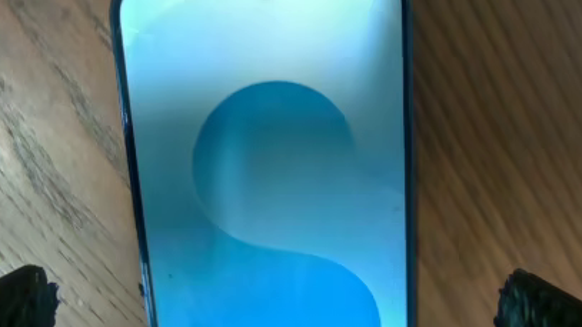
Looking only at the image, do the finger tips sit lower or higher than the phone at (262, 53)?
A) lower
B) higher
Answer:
A
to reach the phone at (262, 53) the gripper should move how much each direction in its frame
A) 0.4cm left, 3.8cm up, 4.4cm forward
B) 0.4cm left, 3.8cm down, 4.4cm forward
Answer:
A
